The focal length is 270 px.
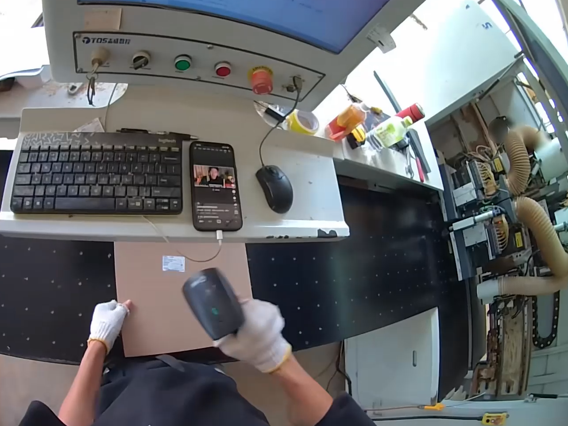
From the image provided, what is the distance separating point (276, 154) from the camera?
0.541m

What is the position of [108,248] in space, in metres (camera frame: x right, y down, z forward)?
(-0.440, 0.091, 0.582)

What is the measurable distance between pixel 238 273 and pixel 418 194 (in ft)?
4.224

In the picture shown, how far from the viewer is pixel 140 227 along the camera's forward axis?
351mm

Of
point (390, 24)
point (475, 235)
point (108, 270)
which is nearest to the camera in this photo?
point (390, 24)

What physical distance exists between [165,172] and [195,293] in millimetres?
191

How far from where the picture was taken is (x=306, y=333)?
81.3cm

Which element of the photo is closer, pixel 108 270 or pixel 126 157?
pixel 126 157

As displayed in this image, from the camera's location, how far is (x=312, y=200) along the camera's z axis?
1.797 ft

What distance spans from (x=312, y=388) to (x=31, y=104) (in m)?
0.873

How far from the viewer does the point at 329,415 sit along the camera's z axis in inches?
15.52

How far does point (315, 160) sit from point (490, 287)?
56.79 inches

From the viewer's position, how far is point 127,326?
0.513m

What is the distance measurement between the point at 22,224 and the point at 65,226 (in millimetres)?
74

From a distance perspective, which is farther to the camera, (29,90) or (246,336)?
(29,90)

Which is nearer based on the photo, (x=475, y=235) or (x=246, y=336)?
(x=246, y=336)

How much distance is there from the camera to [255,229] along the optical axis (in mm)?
449

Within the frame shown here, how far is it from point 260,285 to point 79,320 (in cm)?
51.5

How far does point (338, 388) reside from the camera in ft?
5.569

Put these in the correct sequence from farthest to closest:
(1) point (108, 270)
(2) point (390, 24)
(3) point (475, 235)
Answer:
(3) point (475, 235)
(1) point (108, 270)
(2) point (390, 24)

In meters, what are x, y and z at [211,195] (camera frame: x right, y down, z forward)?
(-0.116, -0.029, 0.425)

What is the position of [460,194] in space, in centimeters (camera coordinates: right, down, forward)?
(103.8, -10.9, 135.2)

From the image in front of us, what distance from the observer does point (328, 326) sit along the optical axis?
2.795 ft
